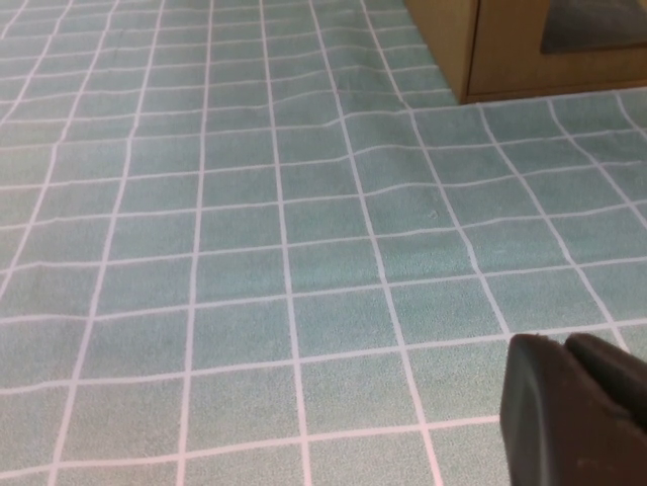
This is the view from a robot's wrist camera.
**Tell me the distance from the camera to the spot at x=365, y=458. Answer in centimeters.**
22.9

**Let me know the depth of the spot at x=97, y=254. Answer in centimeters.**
32.0

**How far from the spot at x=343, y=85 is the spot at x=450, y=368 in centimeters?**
26.1

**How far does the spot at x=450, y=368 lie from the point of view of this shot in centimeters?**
25.9

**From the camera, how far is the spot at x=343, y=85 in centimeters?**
45.2

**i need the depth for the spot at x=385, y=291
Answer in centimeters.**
29.4

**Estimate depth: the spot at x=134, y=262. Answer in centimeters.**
31.4

